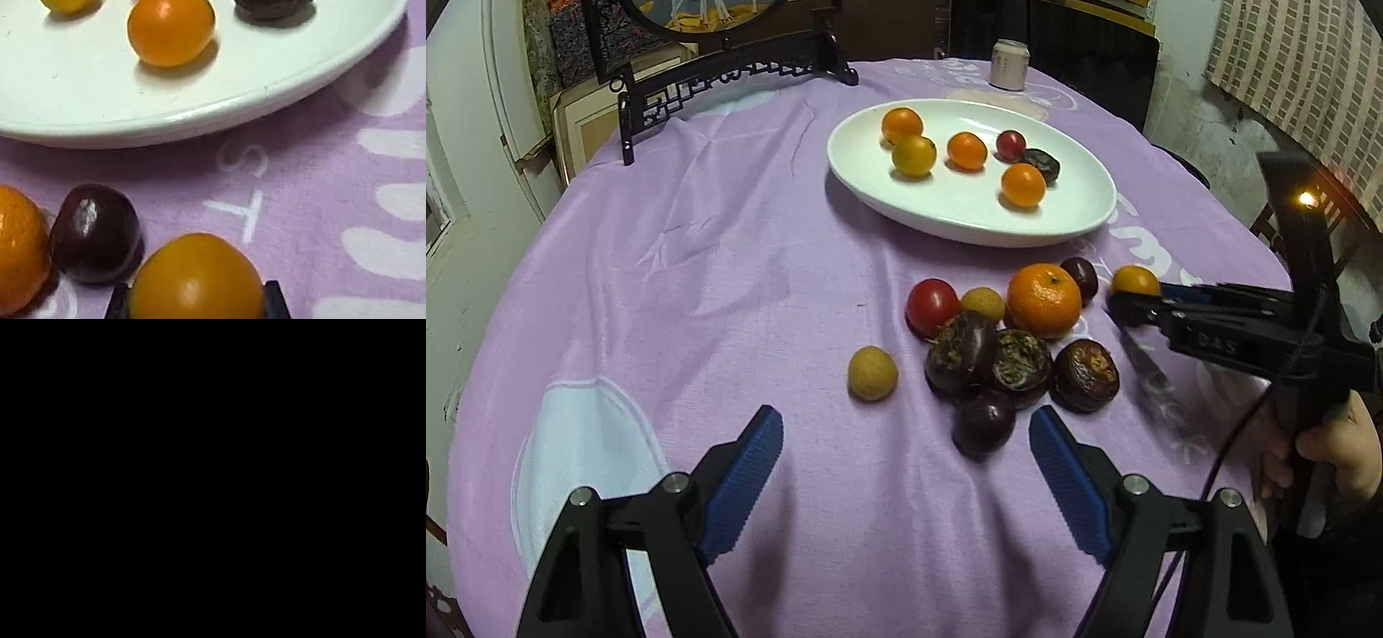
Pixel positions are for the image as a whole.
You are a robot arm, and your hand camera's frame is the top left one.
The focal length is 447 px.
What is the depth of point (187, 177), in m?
0.162
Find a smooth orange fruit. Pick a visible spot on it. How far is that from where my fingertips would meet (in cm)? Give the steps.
Where the fingertips would meet: at (204, 306), depth ≈ 12.9 cm
Smooth orange fruit: at (196, 304), depth ≈ 10.1 cm
Forward = object depth − fingertip depth = 10.1 − 12.9 = -2.8 cm
Right of the fingertips ≈ -0.2 cm
Down from the fingertips ≈ -0.8 cm
Distance = √(forward² + right² + down²) = √((-2.8)² + (-0.2)² + (-0.8)²) = 2.9 cm
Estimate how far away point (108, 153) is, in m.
0.177
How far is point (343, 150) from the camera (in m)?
0.158
